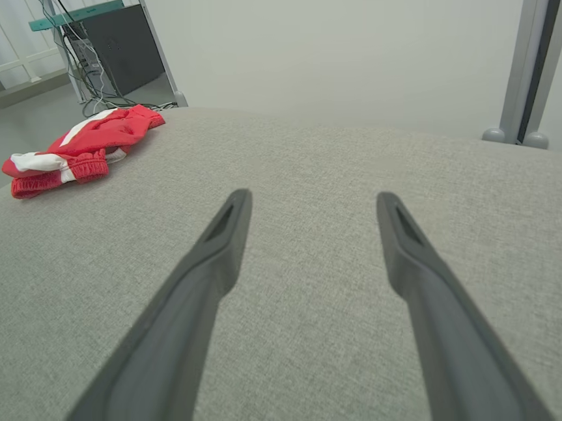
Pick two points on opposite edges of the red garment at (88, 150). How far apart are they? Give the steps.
Actual size: about 22.1 cm
Endpoints: (11, 188), (160, 115)
Size in the image = sqrt((160 - 11)^2 + (188 - 115)^2) = 166 px
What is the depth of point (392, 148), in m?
0.36
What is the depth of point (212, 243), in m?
0.08
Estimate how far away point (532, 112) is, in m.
0.56
